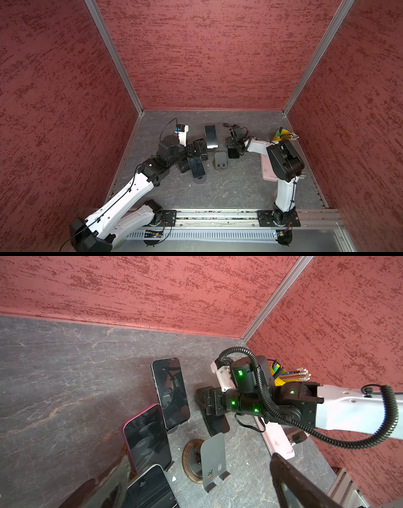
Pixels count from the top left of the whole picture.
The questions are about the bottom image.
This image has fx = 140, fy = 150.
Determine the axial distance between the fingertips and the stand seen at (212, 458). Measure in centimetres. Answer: 14.1 cm.
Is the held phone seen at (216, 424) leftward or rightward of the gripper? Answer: Right.
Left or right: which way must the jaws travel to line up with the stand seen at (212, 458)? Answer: Right.
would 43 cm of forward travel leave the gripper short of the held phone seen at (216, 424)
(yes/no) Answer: No.
